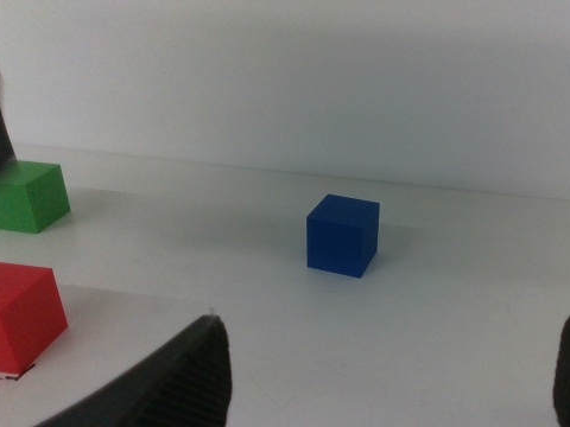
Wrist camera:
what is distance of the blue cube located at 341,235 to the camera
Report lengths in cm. 44.7 cm
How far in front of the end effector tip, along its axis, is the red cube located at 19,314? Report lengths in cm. 19.4 cm
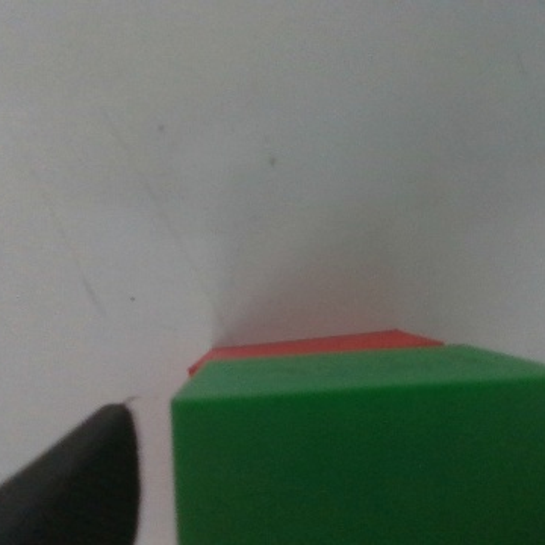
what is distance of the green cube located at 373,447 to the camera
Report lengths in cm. 8.5 cm
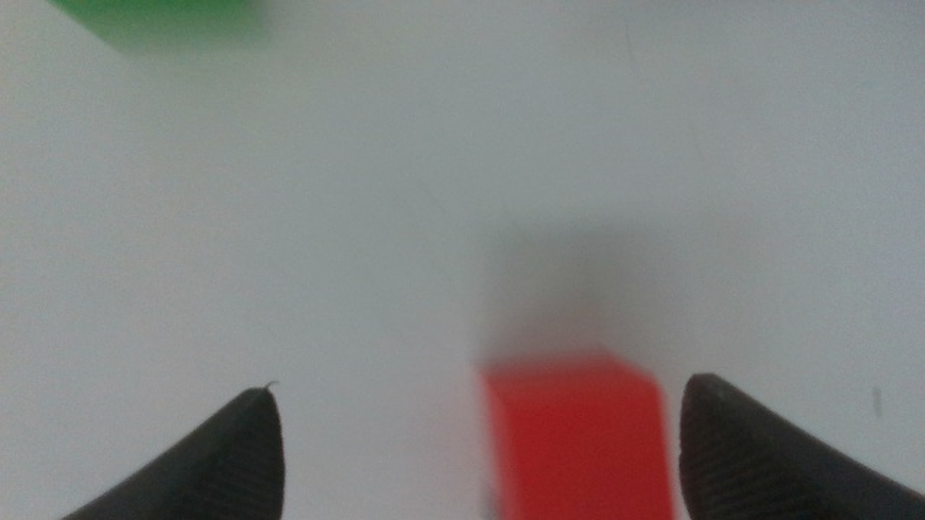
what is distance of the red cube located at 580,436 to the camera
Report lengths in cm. 19.6 cm
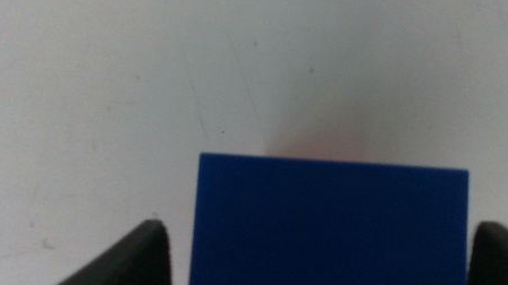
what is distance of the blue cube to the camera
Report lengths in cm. 11.0 cm
